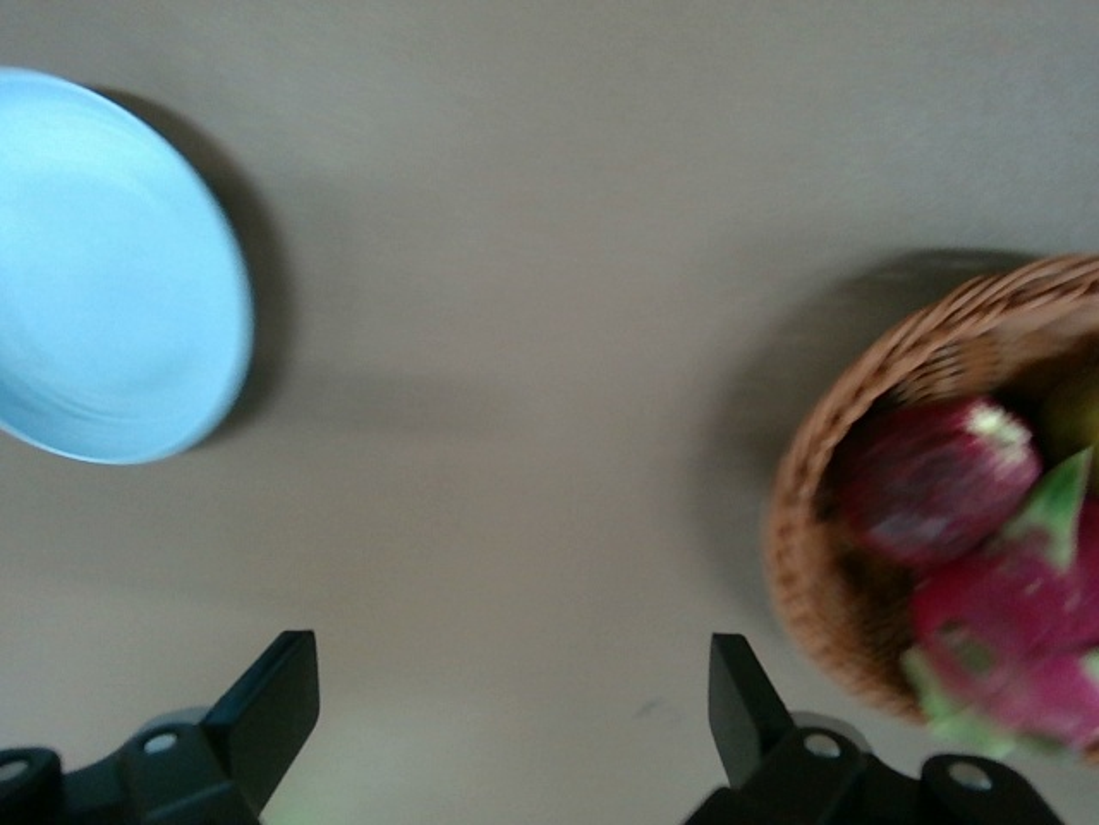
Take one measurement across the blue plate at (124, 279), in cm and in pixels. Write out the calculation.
True size ≈ 18.3 cm
Opposite edges: (126, 112), (126, 463)
Apparent size = 463 - 112 = 351 px
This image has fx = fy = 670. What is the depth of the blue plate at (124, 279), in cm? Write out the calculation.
Distance = focal length · true size / apparent size = 670 · 18.3 / 351 = 34.9 cm
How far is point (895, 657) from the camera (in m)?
0.337
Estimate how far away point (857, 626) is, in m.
0.337
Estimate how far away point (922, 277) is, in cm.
32.2
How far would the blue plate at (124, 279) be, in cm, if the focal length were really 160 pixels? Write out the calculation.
Distance = focal length · true size / apparent size = 160 · 18.3 / 351 = 8.3 cm
